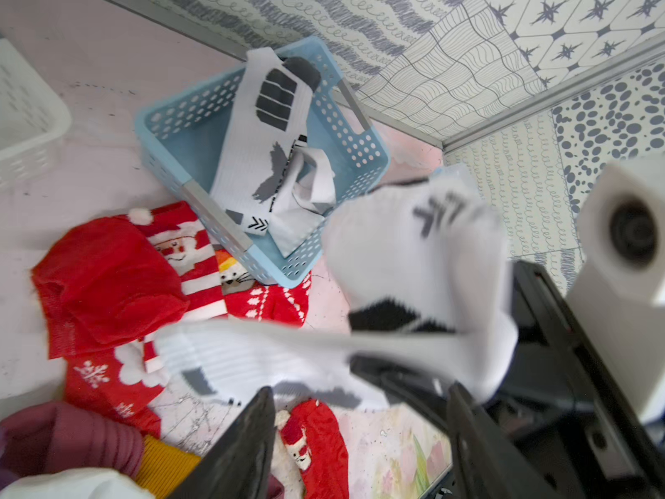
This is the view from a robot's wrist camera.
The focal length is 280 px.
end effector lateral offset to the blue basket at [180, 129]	Left by 205 millimetres.
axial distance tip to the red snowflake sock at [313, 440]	161 millimetres.
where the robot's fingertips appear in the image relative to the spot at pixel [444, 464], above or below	Above.
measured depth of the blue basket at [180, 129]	317 millimetres.
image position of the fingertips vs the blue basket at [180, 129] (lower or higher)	Lower.
